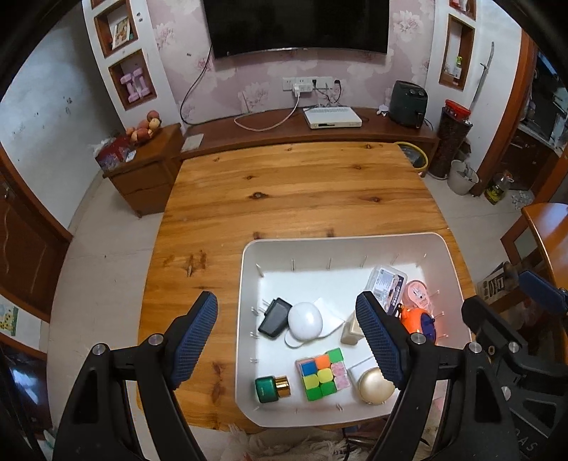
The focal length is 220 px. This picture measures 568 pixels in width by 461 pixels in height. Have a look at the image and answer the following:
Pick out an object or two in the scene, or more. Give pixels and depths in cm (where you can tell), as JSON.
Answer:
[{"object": "beige box", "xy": [350, 332], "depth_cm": 24.7}, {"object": "clear labelled box", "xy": [388, 288]}, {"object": "wooden table", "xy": [302, 199], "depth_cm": 45.1}, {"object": "white tray", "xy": [249, 284], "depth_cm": 29.5}, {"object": "white oval case", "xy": [305, 320], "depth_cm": 27.7}, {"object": "pink round tin", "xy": [419, 294], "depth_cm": 29.9}]

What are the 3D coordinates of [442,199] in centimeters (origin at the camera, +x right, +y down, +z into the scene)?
(113.9, -27.7, 126.3)

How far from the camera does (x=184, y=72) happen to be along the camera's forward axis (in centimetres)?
98.0

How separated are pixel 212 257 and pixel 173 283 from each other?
0.089 meters

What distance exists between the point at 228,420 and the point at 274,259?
0.266 meters

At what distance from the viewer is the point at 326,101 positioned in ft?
4.193

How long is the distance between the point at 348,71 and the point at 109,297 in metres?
2.122

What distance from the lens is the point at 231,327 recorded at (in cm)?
31.3

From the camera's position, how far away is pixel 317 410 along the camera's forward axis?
226mm

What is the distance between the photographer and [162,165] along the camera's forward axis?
40.51 inches

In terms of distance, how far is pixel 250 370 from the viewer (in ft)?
0.817

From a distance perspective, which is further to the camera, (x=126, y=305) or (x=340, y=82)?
(x=340, y=82)

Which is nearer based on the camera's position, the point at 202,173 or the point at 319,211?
the point at 319,211

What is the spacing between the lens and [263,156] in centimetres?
54.5

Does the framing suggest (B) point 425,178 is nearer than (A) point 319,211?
No

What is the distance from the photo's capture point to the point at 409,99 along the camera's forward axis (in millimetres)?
983

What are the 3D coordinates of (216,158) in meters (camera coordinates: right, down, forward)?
(-0.191, -0.220, 0.560)

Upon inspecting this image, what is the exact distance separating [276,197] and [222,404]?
1.321 feet
